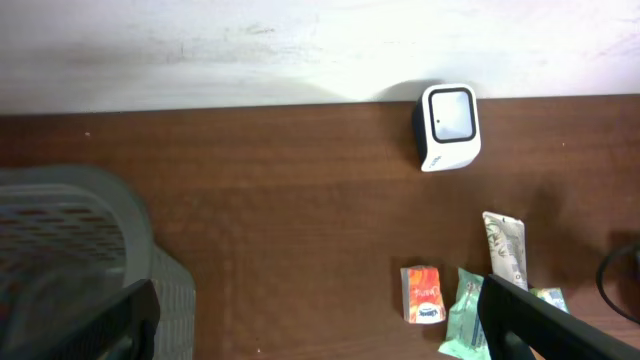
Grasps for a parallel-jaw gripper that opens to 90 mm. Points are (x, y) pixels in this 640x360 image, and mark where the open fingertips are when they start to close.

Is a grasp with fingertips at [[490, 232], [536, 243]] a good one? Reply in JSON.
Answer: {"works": false, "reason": "finger_hits_object"}

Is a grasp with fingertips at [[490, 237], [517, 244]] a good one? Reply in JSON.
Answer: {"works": false, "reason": "too_narrow"}

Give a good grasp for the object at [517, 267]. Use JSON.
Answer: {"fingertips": [[479, 240], [529, 253]]}

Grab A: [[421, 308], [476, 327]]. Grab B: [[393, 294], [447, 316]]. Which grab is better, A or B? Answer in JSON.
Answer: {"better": "B", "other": "finger_hits_object"}

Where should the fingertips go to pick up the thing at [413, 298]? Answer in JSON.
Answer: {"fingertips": [[395, 293], [443, 293]]}

